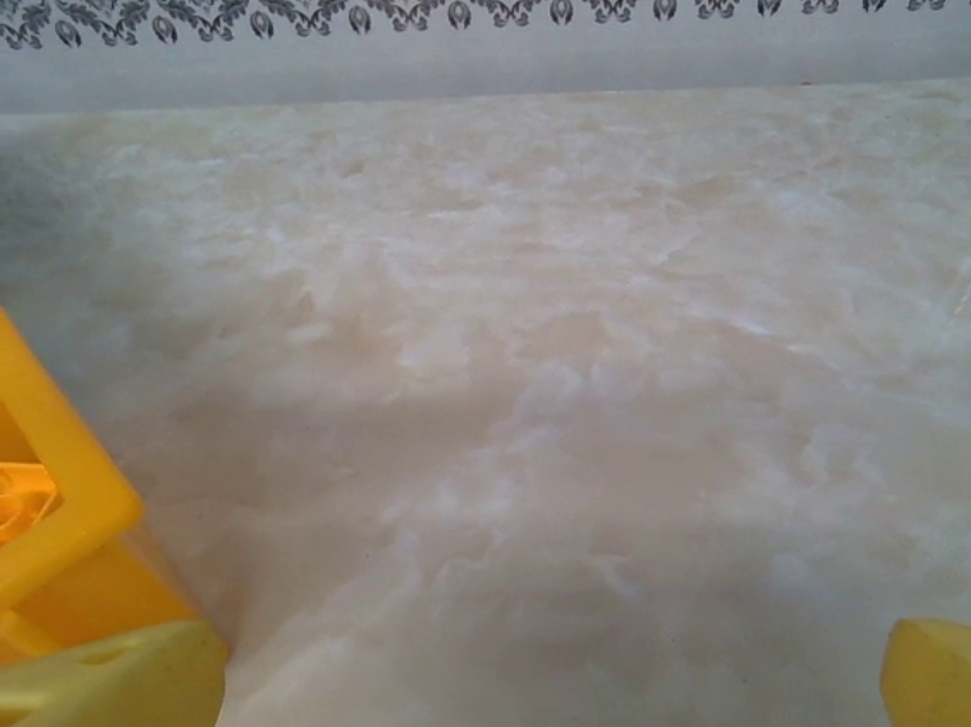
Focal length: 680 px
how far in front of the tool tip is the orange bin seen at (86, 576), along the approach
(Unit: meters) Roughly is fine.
0.04 meters more.
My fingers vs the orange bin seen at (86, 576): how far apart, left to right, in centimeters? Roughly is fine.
I'd say 9 centimeters to the left.
